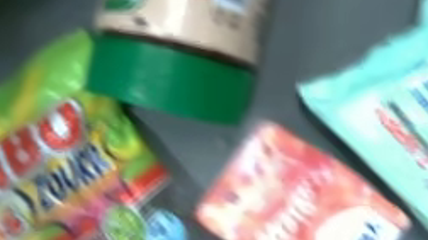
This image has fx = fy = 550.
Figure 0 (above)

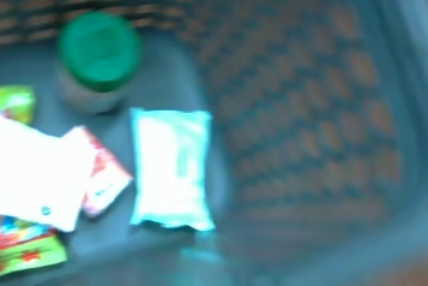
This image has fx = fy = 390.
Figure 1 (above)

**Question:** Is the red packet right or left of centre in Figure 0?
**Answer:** right

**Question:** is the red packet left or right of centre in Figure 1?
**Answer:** left

